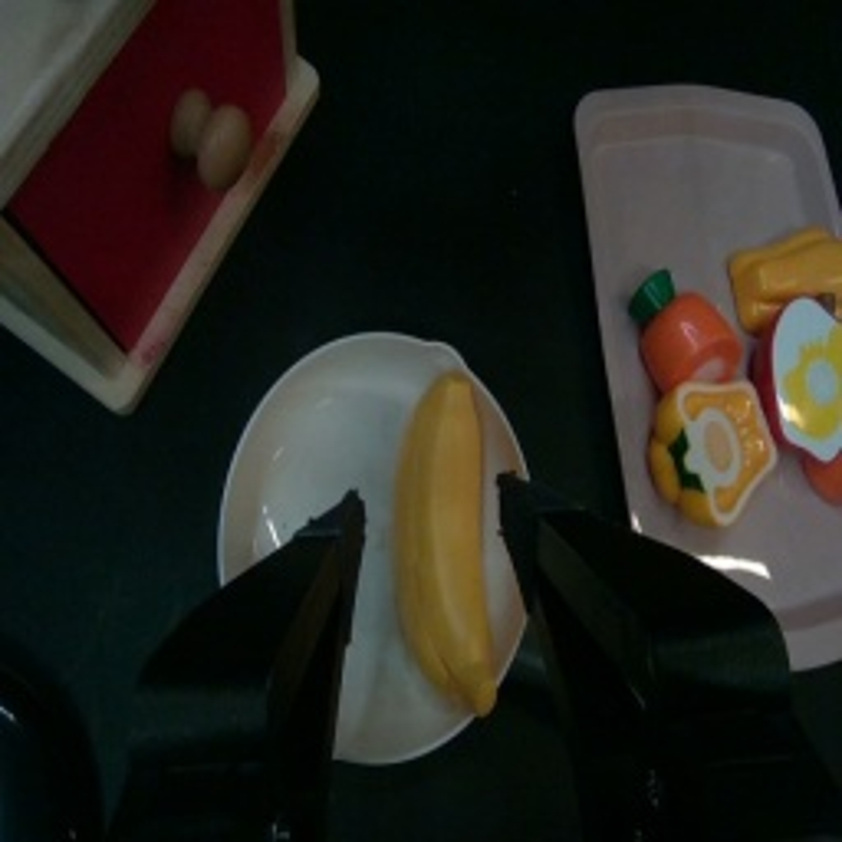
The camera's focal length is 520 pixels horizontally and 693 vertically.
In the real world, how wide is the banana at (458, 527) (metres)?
0.033
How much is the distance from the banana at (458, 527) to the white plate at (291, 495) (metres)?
0.071
